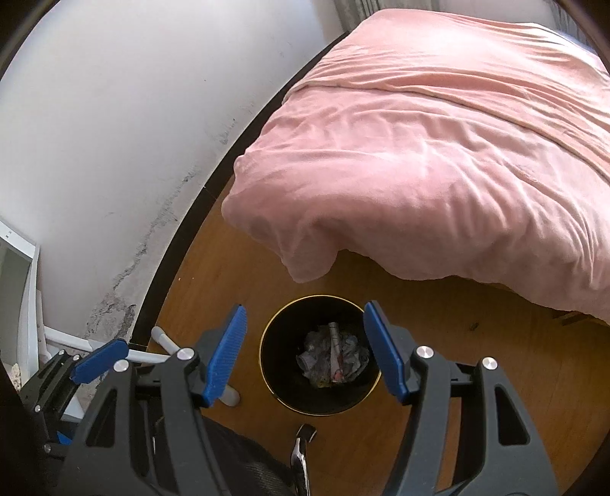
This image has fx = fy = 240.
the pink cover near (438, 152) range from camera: 30.1 centimeters.
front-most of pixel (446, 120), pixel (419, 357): Pixel (419, 357).
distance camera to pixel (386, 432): 47.1 centimeters.
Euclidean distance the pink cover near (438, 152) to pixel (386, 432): 67.4 centimeters.
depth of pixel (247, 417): 59.6 centimeters.
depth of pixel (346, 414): 53.0 centimeters.
